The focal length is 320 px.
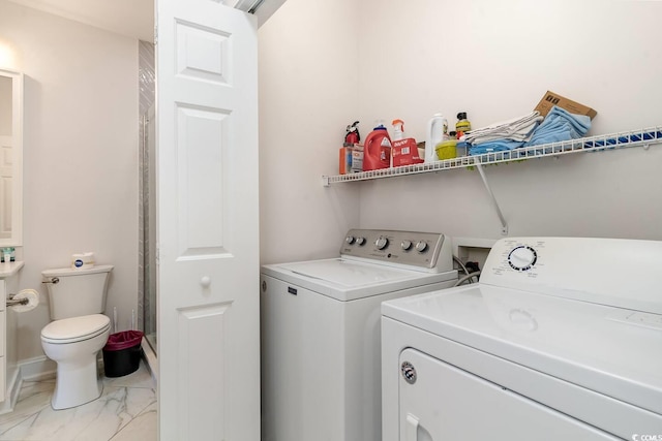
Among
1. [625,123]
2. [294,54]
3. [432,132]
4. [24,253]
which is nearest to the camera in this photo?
[625,123]

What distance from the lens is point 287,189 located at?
1.98 meters

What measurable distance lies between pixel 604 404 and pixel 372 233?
1.39 metres

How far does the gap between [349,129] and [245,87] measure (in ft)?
2.76

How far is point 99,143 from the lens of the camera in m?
2.66

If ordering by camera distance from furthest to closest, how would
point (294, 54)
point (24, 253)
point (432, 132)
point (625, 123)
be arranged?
point (24, 253) → point (294, 54) → point (432, 132) → point (625, 123)

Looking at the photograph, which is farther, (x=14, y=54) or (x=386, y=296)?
(x=14, y=54)

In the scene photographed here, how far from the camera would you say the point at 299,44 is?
2.04 metres

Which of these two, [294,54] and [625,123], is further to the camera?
[294,54]

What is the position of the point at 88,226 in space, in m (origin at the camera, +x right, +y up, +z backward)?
(-2.00, -0.05, -2.62)

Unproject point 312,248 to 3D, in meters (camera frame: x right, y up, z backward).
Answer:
(-0.12, -0.18, -2.08)

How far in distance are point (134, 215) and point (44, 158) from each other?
736 millimetres

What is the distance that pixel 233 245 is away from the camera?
1.50 m

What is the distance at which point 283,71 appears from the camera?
197cm

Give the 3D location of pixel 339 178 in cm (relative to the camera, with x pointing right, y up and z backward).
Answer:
(6, 27, -204)

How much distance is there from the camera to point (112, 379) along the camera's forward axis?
2.41 meters

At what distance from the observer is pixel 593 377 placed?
569mm

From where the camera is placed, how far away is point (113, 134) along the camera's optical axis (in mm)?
2707

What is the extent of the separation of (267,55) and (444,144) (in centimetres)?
119

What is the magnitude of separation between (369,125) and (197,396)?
188 centimetres

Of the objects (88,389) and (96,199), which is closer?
(88,389)

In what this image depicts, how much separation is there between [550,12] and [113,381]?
11.4 ft

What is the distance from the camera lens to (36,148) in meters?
2.43
